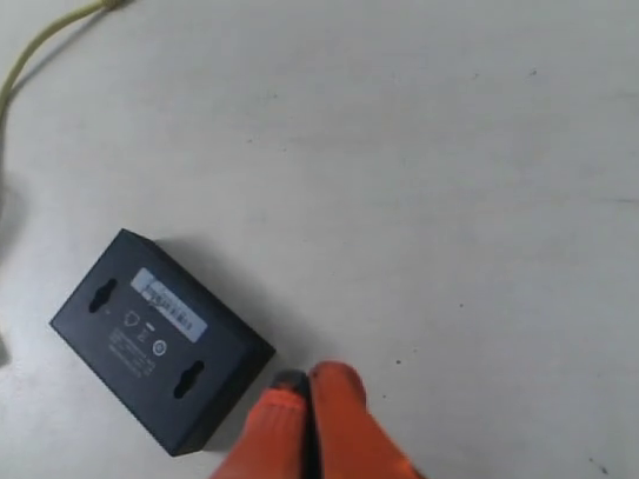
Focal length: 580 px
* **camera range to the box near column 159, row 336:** 23.6 centimetres
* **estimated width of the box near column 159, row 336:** 5.5 centimetres
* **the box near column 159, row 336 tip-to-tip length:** 8.6 centimetres
